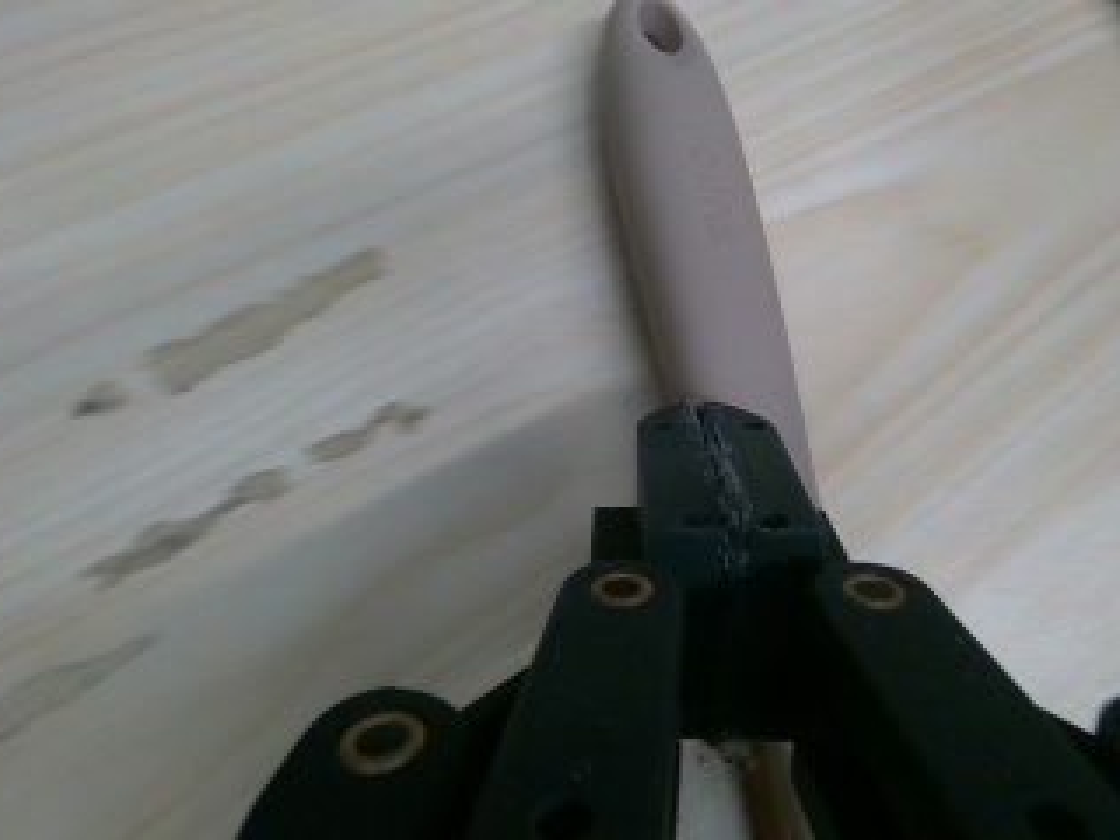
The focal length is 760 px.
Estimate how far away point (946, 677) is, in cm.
6.1
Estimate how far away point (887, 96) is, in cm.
15.4
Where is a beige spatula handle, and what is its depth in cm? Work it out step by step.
Pixel: (680, 183)
Edge pixels: (638, 270), (764, 241)
Apparent span = √((764 - 638)² + (270 - 241)²) = 129 px
True span ≈ 1.9 cm
Depth = focal length · true span / apparent span = 760 · 1.9 / 129 = 11.2 cm
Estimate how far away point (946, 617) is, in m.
0.07
